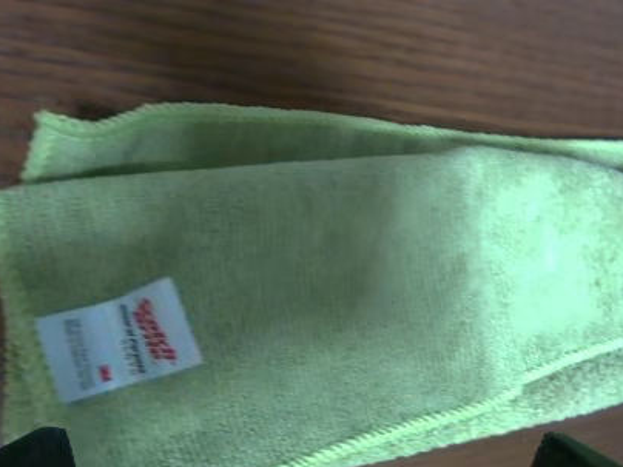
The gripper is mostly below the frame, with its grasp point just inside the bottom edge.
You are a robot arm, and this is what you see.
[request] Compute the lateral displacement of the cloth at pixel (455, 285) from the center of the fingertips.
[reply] Right by 5 cm
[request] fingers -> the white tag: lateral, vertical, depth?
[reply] Left by 4 cm; up by 1 cm; forward by 3 cm
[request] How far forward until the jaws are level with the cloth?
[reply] 7 cm
